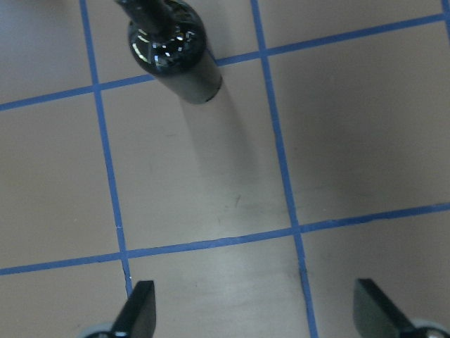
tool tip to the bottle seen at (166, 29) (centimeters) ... 20.2
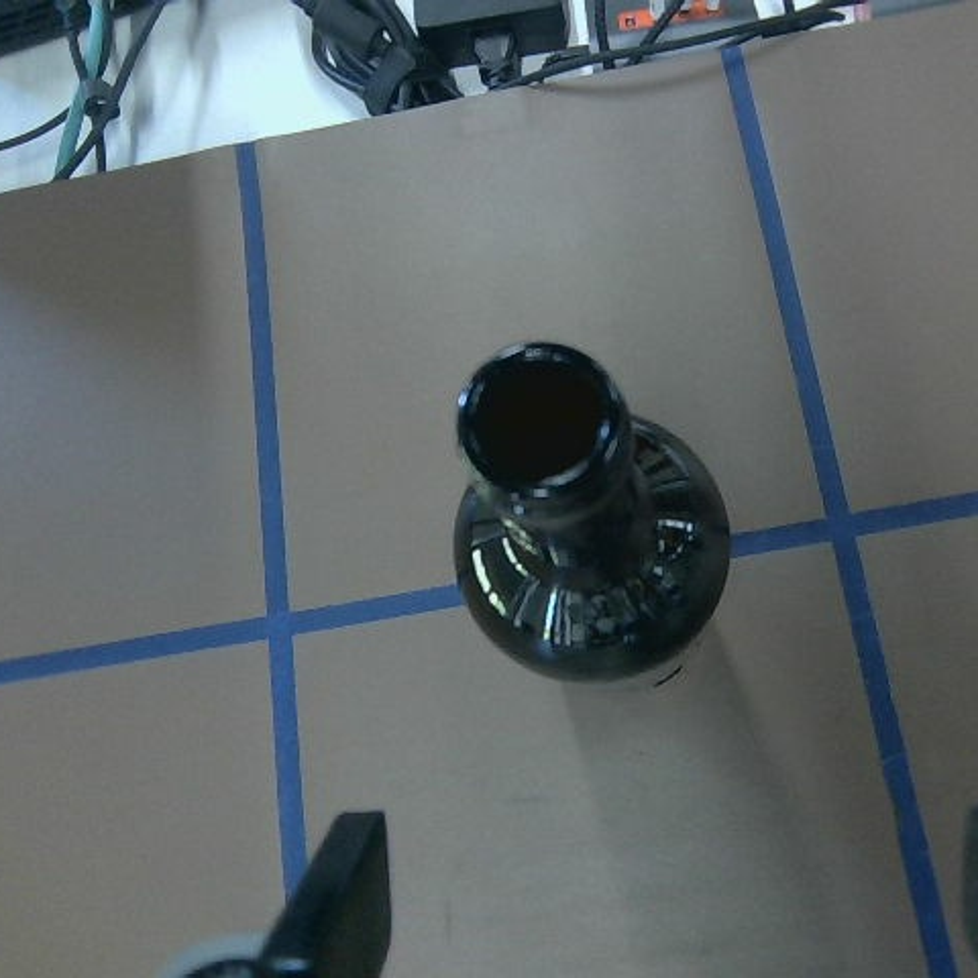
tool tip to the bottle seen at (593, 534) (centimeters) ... 5.4
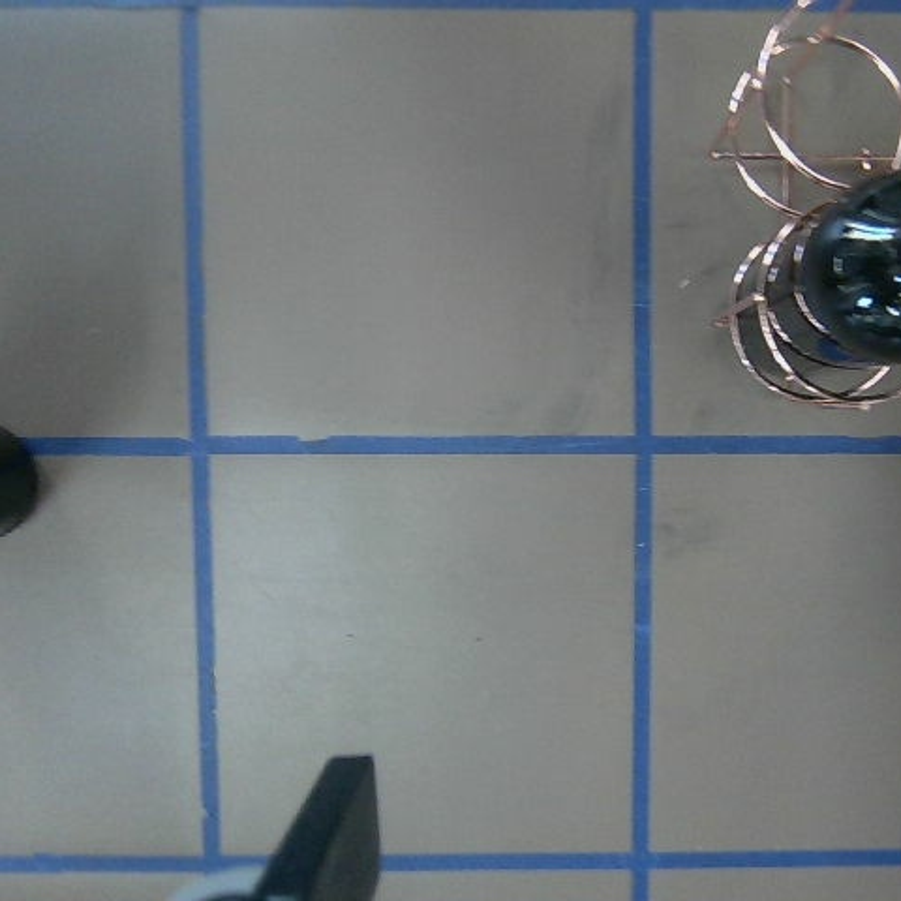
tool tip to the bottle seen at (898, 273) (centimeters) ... 20.7
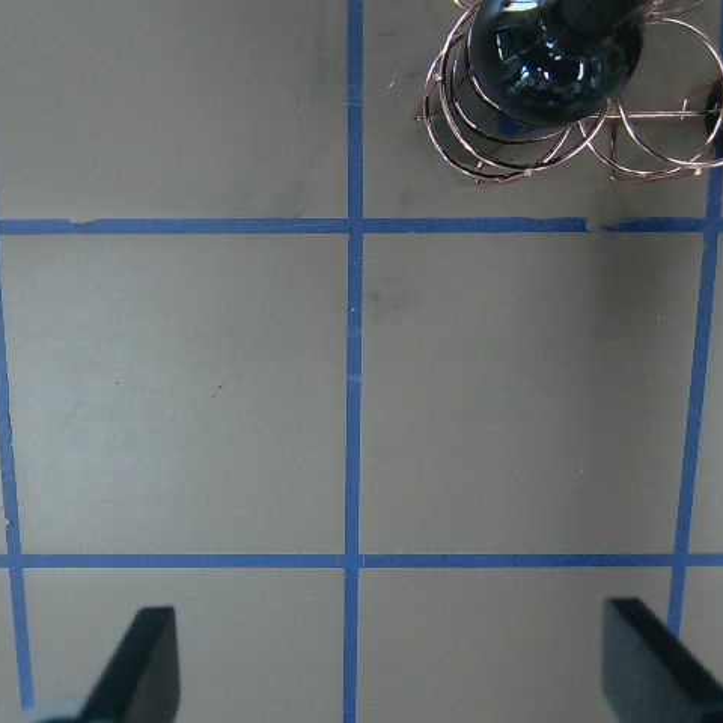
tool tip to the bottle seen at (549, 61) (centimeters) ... 22.5
